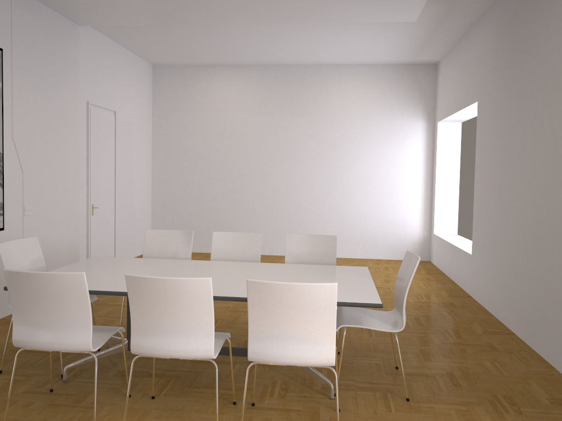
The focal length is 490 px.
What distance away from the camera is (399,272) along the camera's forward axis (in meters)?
3.66

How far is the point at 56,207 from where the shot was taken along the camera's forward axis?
576cm

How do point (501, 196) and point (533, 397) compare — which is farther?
point (501, 196)

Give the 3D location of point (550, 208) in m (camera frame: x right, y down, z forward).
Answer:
(2.21, 0.06, 3.99)

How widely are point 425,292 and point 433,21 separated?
350cm

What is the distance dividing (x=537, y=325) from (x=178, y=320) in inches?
126

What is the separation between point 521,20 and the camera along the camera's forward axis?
4.71 meters

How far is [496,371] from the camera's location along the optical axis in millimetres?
3732

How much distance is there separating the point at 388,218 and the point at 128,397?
672cm

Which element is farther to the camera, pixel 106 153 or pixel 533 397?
pixel 106 153

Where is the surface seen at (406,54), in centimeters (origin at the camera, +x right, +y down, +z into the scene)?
(206, -239, 795)

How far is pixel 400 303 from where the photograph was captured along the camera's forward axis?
351 cm

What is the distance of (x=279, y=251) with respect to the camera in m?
9.01

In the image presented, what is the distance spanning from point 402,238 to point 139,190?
15.7 ft

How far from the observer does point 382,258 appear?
8819mm

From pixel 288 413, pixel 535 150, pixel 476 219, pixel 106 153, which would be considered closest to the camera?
pixel 288 413

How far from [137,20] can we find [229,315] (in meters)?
3.69

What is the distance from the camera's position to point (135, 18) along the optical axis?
5.84m

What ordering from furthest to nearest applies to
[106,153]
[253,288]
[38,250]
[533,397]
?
[106,153] → [38,250] → [533,397] → [253,288]

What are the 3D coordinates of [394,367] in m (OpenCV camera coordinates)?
(0.88, 1.30, 3.78)

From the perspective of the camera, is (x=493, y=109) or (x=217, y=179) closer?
(x=493, y=109)

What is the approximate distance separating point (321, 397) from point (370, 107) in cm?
638

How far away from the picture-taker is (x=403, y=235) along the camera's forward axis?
28.8ft
